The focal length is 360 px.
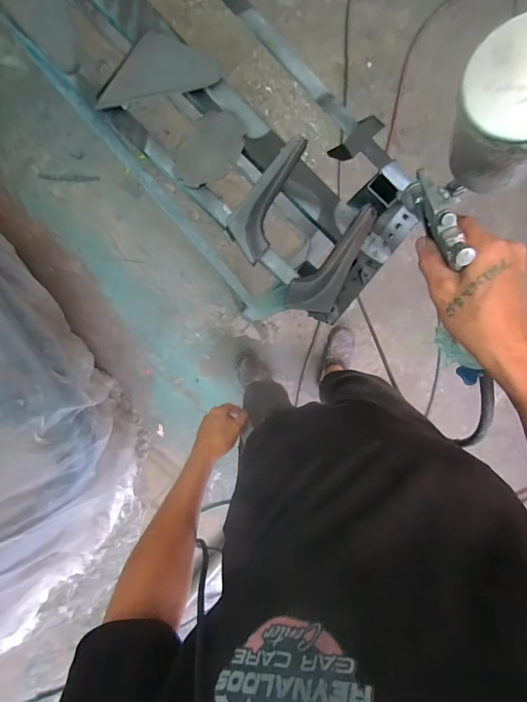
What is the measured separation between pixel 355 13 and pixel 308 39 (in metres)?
0.176

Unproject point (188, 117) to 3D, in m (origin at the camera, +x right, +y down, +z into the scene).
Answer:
(-0.111, -0.347, 0.531)

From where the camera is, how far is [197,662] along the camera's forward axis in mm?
224

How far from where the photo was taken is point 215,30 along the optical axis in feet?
3.743

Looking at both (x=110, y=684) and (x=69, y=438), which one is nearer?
(x=110, y=684)

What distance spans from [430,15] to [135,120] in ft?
4.326

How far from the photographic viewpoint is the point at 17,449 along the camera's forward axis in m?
0.689

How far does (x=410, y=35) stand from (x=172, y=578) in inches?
66.72

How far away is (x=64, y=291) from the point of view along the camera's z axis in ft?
3.845

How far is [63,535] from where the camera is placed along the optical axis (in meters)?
0.972

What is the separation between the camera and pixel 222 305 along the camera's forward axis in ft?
4.141

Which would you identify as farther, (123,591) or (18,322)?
(18,322)

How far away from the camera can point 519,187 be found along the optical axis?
1251 mm

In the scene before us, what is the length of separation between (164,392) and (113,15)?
1024 mm

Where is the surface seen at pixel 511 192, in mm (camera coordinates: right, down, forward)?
(872, -557, 1260)

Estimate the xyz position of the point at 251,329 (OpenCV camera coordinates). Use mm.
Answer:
(-44, -77, 1277)

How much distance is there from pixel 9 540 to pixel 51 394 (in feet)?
0.927

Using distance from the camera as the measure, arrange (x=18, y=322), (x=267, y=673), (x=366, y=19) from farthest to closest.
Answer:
(x=366, y=19) > (x=18, y=322) > (x=267, y=673)

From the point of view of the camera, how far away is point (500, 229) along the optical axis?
130.5 centimetres

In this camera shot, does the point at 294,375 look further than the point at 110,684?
Yes

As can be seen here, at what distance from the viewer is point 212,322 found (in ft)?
4.198

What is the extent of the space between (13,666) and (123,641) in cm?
153.1

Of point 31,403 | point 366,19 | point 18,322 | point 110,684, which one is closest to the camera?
point 110,684
